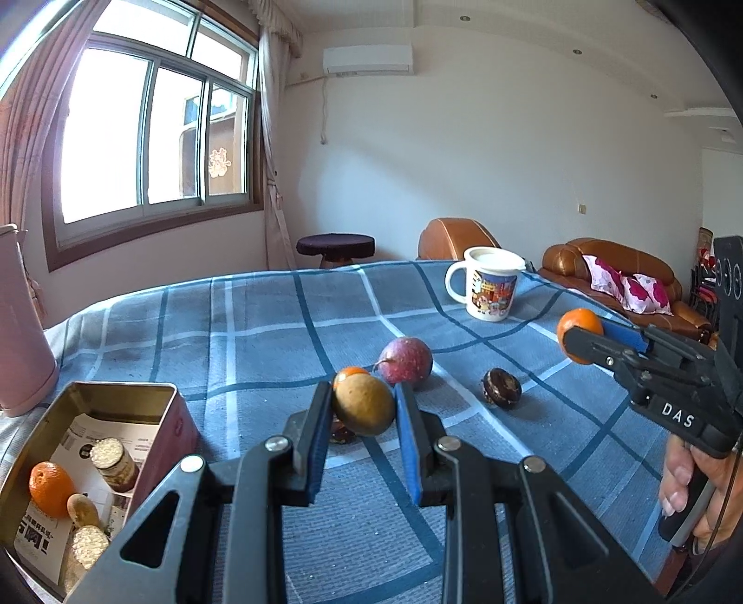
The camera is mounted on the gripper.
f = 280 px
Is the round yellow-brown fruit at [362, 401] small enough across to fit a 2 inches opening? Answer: Yes
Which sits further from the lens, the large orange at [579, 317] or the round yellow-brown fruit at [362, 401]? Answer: The large orange
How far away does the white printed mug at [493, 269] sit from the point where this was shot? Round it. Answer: 14 inches
